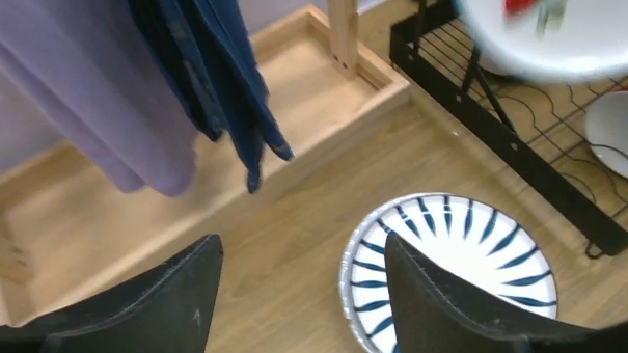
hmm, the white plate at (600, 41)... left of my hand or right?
right

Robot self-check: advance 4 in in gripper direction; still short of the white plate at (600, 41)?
Yes.

